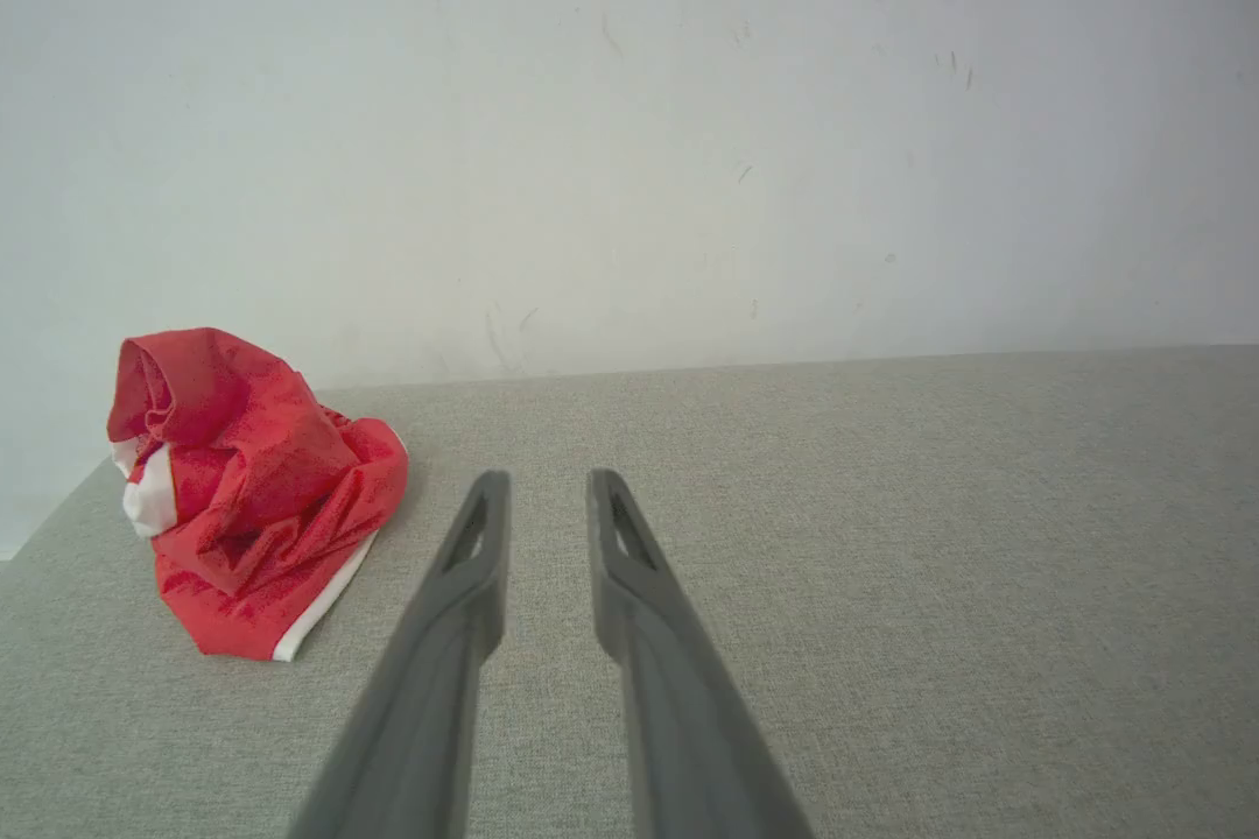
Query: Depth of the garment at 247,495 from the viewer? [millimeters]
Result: 244 mm
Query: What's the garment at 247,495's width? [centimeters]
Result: 14.2 cm
